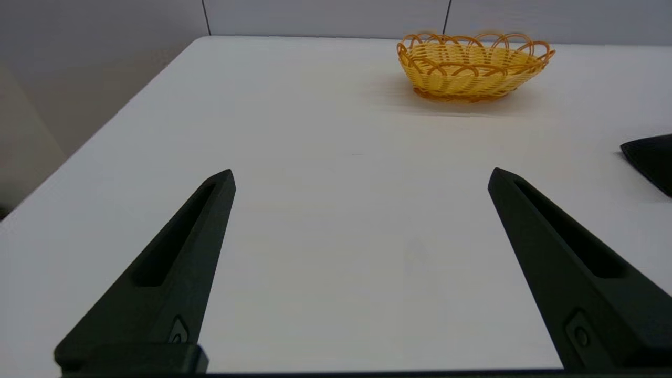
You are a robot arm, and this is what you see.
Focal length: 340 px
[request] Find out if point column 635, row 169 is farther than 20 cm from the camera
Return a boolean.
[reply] True
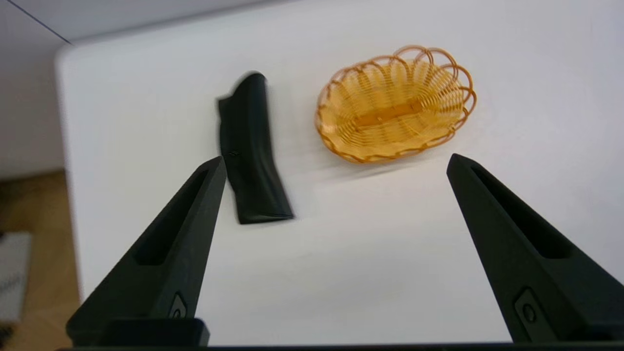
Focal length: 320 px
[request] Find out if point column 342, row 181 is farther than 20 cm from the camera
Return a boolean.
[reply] True
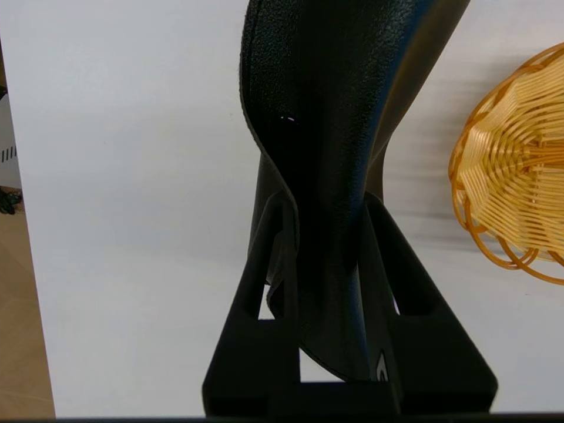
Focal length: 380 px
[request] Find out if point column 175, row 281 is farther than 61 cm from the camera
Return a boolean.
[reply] False
